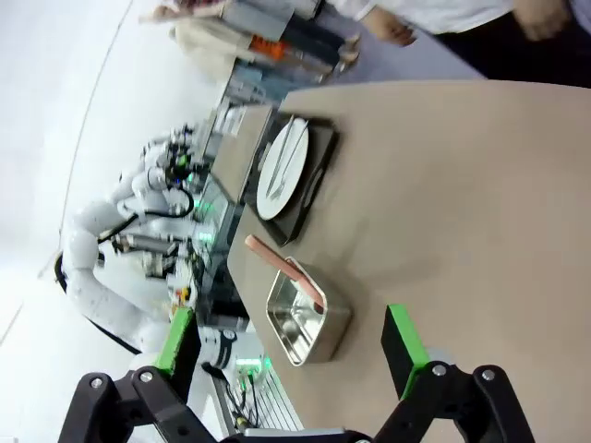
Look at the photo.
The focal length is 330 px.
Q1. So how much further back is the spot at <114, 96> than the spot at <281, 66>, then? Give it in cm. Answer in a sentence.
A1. Relative to the spot at <281, 66>, the spot at <114, 96> is further back by 116cm.

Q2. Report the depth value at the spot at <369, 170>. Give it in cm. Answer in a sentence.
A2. From where the picture was taken, the spot at <369, 170> is about 54cm away.

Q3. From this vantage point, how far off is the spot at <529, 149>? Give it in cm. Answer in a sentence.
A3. From the look of it, the spot at <529, 149> is 29cm from the camera.

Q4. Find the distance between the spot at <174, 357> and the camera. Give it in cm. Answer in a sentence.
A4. From where the picture was taken, the spot at <174, 357> is about 11cm away.

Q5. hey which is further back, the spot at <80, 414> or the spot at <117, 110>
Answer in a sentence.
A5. Comparing the spot at <80, 414> with the spot at <117, 110>, the object at greater depth is the spot at <117, 110>.

